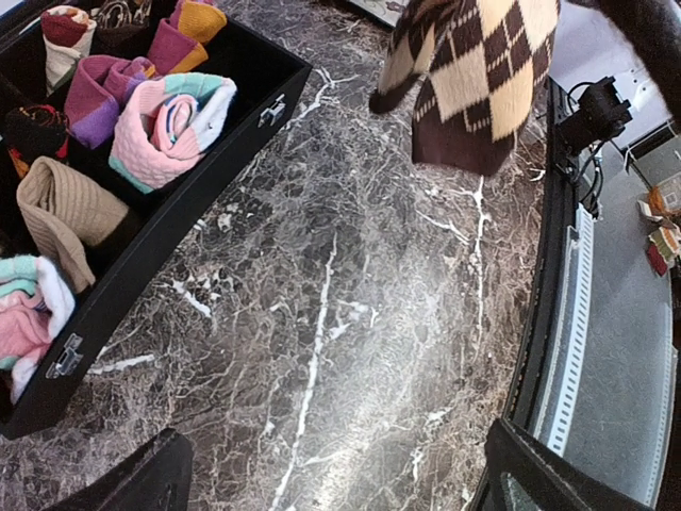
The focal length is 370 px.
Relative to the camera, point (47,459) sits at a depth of 18.4cm.
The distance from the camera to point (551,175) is 49.4cm.
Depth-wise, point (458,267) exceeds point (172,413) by 13.1cm.
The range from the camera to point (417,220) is 36.5cm.
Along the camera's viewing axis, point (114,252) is 23.0cm out.
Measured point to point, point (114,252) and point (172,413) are 12.4cm apart.
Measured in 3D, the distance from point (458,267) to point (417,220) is 6.5cm.
